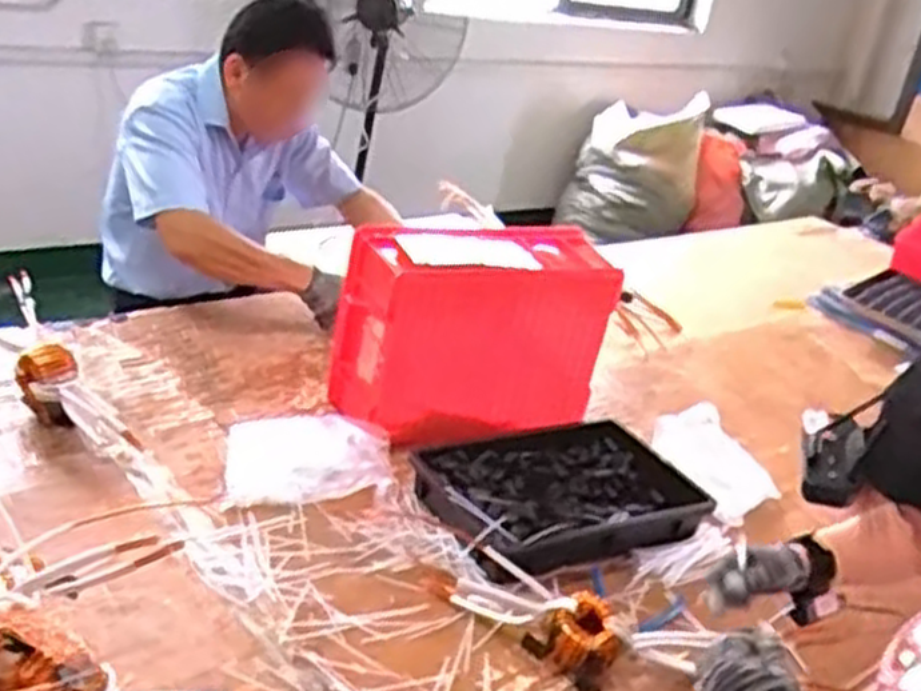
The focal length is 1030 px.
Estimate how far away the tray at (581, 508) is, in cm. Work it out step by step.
Edge pixels: (437, 519), (686, 476)
Actual size ≈ 35.2 cm
Size in pixels = √((686 - 437)² + (519 - 476)²) = 253 px
Distance from the camera = focal length × actual size / size in pixels = 1030 × 35.2 / 253 = 143.3 cm
